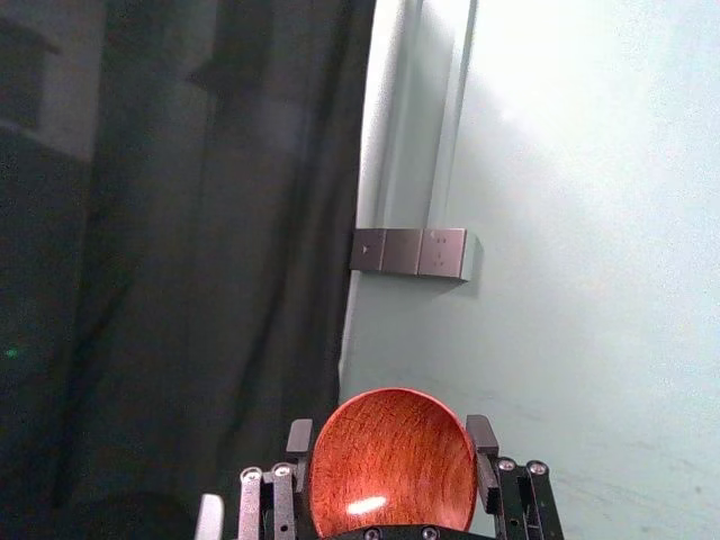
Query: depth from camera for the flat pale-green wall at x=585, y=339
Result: 64.4cm
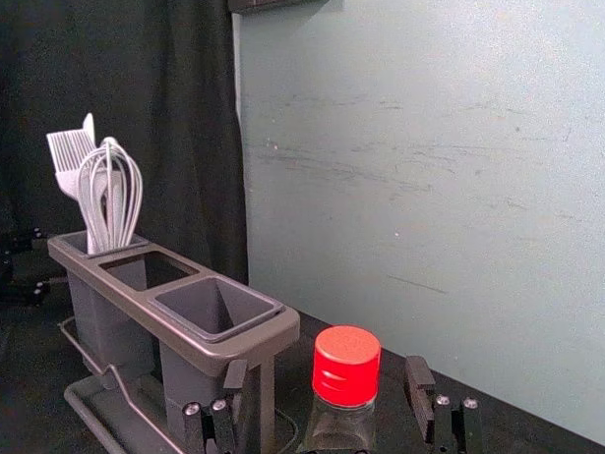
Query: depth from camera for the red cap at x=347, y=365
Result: 15.9cm
